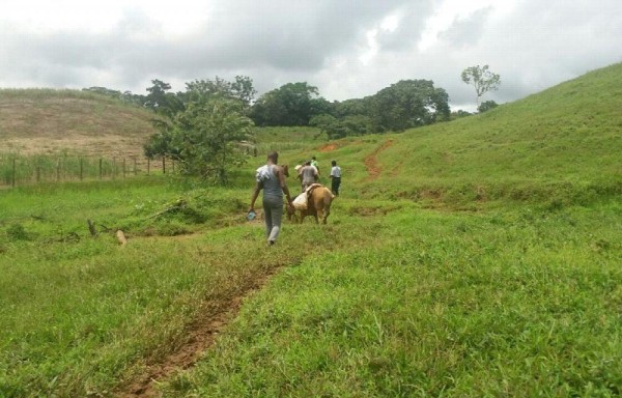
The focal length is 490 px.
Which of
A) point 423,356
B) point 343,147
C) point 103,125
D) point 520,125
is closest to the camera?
point 423,356

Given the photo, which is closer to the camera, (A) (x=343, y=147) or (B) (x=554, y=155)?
(B) (x=554, y=155)

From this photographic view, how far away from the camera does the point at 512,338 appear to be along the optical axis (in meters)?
3.70

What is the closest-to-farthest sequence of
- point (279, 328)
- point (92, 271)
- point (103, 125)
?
point (279, 328) < point (92, 271) < point (103, 125)

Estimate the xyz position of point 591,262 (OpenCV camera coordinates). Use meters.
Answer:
(3.09, 0.70, 5.38)

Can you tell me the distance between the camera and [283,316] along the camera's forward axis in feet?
16.3

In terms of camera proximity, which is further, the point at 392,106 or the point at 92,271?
the point at 392,106

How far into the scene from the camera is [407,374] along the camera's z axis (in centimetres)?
349

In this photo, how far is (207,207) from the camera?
16.2 m

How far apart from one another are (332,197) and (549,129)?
1827cm

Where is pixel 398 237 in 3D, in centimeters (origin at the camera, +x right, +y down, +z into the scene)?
(178, 79, 995)

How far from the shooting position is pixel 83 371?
4129 millimetres

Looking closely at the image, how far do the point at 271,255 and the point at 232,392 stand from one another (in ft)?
14.6

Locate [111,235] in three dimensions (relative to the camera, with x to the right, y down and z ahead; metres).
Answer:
(-5.19, 0.96, 12.70)

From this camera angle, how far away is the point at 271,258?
791cm

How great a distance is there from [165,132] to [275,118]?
45.1 metres

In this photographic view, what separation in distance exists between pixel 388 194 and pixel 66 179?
1964cm

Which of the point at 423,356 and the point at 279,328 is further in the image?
the point at 279,328

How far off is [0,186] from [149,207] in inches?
576

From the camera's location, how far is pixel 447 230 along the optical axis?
10836 millimetres

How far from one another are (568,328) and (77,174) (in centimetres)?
3051

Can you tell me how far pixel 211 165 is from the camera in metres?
25.5

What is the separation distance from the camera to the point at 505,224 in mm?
11719
